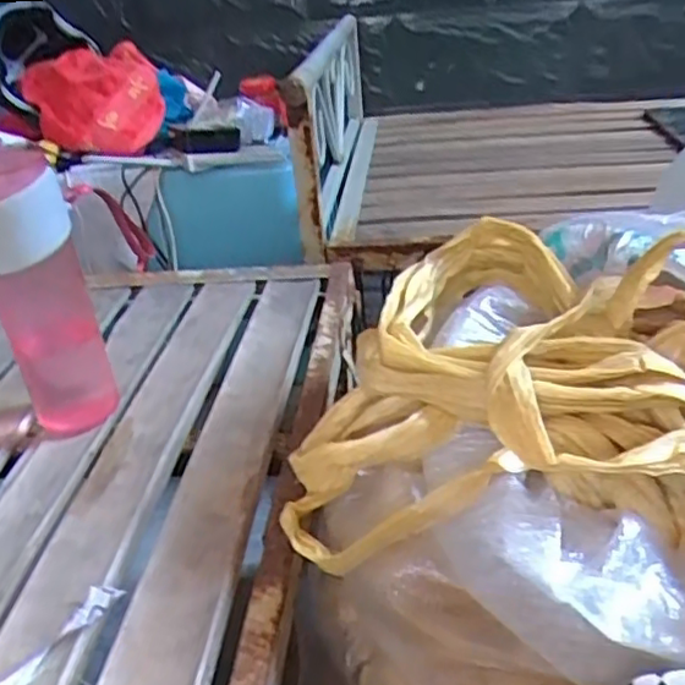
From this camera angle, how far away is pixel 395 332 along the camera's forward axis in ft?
1.57

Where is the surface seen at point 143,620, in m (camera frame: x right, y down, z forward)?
(-0.118, 0.165, 0.433)

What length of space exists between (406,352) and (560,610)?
0.555ft

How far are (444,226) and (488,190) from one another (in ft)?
0.59

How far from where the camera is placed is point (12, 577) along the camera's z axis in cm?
47.3

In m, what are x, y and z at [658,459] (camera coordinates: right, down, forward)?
(0.165, 0.061, 0.381)

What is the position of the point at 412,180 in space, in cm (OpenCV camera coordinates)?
(11.6, -26.7, 120.1)

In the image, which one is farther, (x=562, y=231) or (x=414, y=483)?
(x=562, y=231)

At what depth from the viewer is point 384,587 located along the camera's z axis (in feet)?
1.35

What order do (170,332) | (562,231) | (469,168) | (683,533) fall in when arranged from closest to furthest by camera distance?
1. (683,533)
2. (562,231)
3. (170,332)
4. (469,168)

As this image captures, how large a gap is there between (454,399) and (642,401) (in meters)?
0.10

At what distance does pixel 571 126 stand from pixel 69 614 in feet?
4.63

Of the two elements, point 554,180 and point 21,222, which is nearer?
point 21,222

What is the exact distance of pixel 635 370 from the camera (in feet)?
1.36

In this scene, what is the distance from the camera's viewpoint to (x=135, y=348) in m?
0.70

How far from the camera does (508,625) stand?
1.245ft

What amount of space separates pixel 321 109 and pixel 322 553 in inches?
32.61

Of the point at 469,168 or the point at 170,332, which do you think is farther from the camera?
the point at 469,168

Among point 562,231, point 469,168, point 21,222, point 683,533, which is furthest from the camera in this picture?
point 469,168

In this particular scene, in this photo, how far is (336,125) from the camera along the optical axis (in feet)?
4.00

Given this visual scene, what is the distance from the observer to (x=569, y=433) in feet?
1.37

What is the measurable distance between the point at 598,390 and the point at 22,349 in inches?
16.78

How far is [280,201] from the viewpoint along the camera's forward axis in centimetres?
117.3
